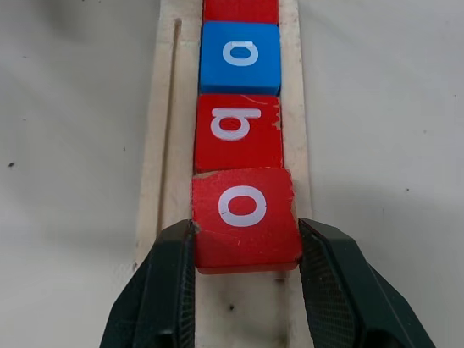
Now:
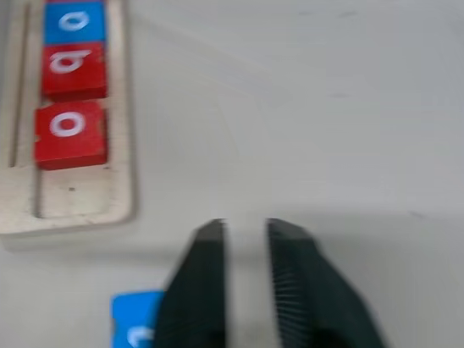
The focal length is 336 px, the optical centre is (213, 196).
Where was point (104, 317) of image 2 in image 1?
out of view
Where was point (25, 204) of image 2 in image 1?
hidden
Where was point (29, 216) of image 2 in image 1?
hidden
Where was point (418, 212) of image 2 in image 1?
out of view
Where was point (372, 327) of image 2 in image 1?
on the gripper
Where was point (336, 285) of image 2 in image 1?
on the gripper
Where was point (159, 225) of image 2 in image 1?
out of view
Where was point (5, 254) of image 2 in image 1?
out of view
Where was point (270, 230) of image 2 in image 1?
on the gripper
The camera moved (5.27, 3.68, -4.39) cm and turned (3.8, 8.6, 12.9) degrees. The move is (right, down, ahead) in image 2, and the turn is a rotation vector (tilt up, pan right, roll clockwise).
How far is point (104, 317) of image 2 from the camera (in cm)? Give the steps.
Match in image 1: out of view, so can't triangulate
Depth by eye ≈ 13.2 cm
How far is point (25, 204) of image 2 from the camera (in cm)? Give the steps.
Match in image 1: hidden, so can't triangulate
Depth by eye ≈ 14.6 cm
